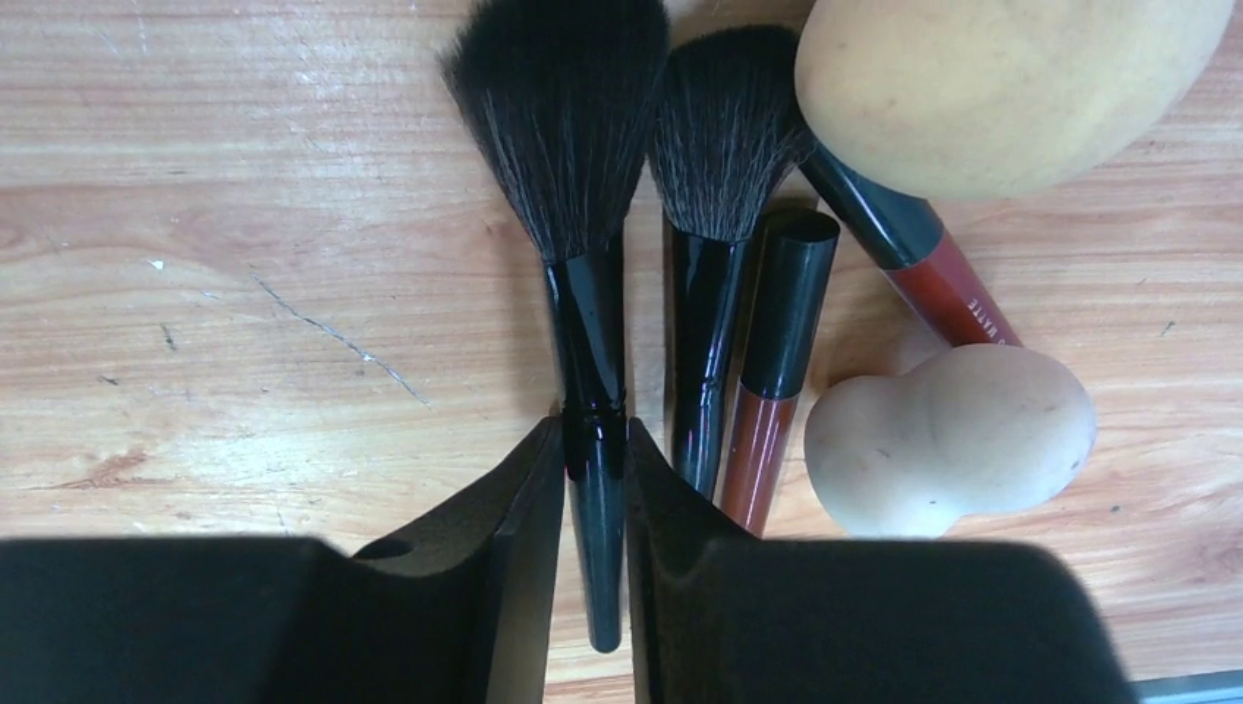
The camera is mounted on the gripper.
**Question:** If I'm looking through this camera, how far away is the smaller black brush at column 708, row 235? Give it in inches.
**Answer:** 4.3 in

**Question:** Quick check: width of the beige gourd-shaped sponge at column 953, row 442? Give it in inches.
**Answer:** 1.2 in

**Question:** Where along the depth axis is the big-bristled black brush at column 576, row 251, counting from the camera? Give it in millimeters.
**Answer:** 108 mm

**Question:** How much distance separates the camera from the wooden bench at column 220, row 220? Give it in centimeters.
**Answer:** 10.9 cm

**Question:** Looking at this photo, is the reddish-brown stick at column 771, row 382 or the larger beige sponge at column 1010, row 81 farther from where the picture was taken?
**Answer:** The reddish-brown stick

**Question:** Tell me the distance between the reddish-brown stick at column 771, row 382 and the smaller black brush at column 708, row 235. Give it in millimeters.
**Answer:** 38 mm

